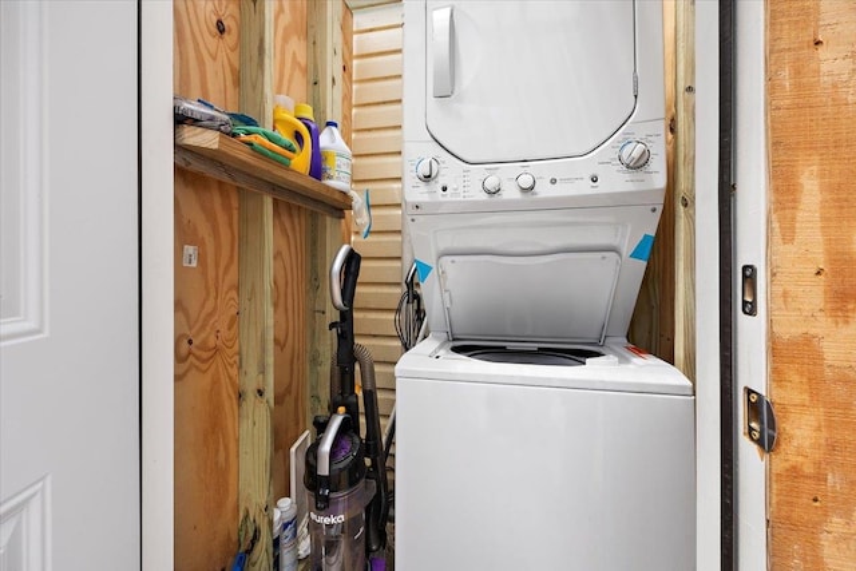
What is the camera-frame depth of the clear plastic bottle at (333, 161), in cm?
156.4
